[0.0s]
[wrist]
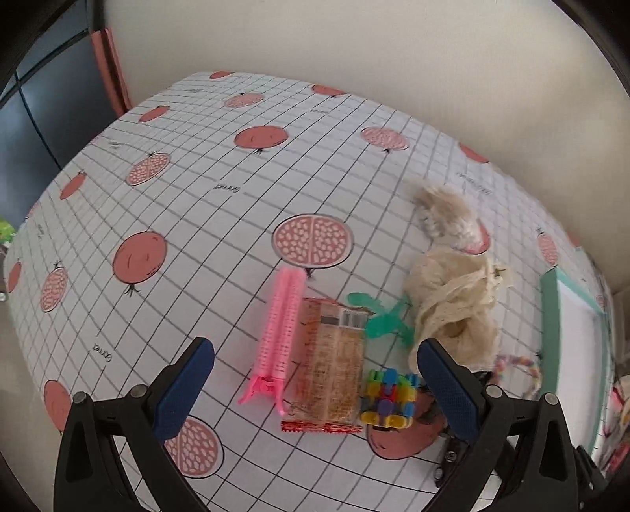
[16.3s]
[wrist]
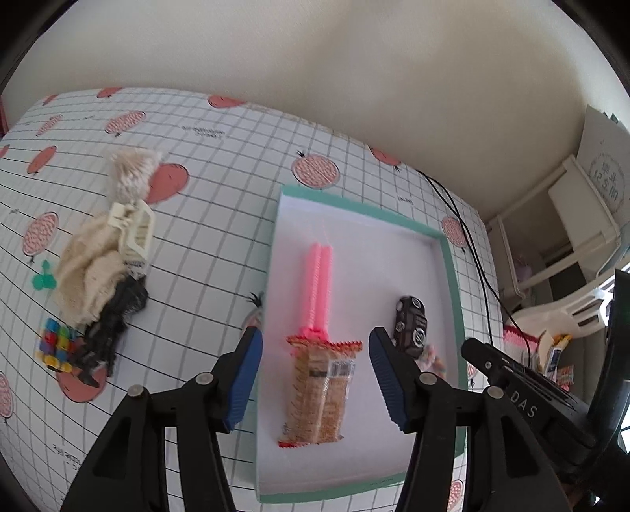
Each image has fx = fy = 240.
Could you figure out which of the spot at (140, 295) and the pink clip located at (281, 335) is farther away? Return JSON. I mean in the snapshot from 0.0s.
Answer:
{"value": "spot at (140, 295)"}
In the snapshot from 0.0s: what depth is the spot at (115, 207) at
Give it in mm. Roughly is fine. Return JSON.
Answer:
{"value_mm": 228}
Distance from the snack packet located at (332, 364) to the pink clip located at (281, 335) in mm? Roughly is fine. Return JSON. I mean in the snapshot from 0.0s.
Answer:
{"value_mm": 40}
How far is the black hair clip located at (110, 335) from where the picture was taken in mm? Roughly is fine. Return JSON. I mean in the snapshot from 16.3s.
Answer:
{"value_mm": 133}
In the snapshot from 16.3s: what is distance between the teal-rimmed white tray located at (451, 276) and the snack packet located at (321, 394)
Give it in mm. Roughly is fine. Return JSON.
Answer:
{"value_mm": 229}
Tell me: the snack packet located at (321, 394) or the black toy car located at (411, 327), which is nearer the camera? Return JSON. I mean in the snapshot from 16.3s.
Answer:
{"value": "snack packet"}
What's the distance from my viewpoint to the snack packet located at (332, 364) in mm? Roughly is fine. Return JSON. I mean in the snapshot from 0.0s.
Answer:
{"value_mm": 151}
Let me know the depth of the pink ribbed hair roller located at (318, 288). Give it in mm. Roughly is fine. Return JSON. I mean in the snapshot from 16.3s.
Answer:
{"value_mm": 211}
